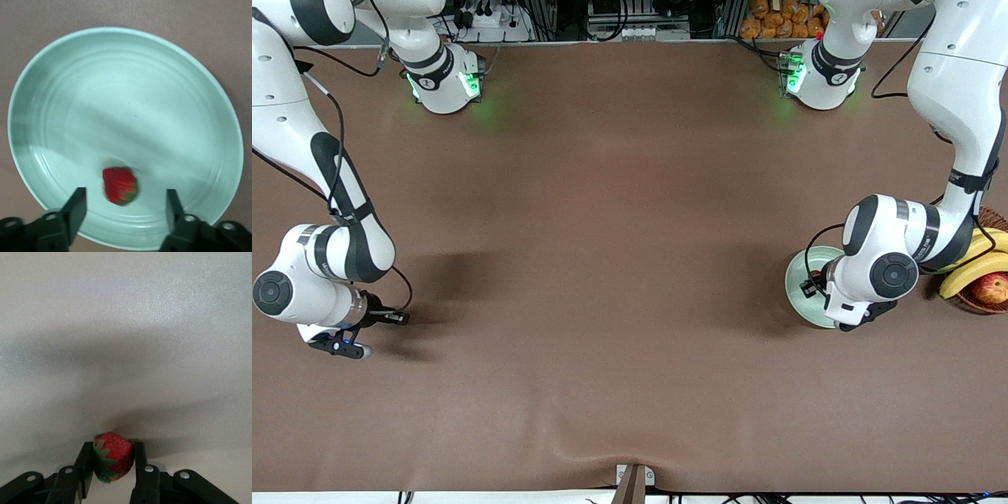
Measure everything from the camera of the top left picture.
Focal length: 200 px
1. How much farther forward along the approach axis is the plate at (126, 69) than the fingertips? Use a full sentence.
The along-axis distance from the fingertips to the plate at (126, 69) works out to 8 mm.
